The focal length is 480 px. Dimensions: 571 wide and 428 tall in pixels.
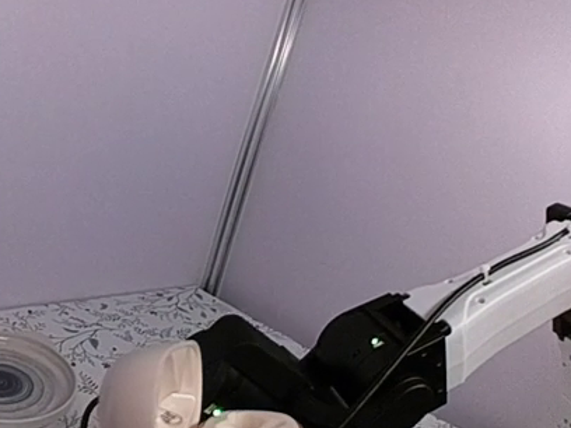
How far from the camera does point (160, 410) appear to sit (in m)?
0.08

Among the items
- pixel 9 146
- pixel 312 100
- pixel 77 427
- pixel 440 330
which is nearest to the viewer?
pixel 440 330

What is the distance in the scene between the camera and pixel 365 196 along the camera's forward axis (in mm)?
886

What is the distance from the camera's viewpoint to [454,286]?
31.8 centimetres

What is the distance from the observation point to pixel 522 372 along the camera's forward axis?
0.71m

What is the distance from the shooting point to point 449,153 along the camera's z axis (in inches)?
31.60

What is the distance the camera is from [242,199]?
40.39 inches

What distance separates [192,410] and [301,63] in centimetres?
94.9

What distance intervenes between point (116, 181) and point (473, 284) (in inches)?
24.06

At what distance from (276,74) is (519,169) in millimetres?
526

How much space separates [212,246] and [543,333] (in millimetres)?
690

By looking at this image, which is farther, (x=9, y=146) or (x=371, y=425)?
(x=9, y=146)

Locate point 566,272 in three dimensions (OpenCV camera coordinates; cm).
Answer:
(21.1, 3.9, 31.5)

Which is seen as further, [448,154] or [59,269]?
[448,154]

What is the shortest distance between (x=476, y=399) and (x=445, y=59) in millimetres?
603

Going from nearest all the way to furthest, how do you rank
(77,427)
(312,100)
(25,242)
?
(77,427)
(25,242)
(312,100)

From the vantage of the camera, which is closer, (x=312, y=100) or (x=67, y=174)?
(x=67, y=174)

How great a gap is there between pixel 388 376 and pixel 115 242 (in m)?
0.64

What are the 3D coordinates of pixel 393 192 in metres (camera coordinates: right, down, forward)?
(0.197, -0.040, 0.855)

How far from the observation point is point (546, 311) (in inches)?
12.37

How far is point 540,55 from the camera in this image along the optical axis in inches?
28.25

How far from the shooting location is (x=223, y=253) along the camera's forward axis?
104.2 centimetres

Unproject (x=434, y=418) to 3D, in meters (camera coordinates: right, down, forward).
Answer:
(0.261, 0.344, 0.740)
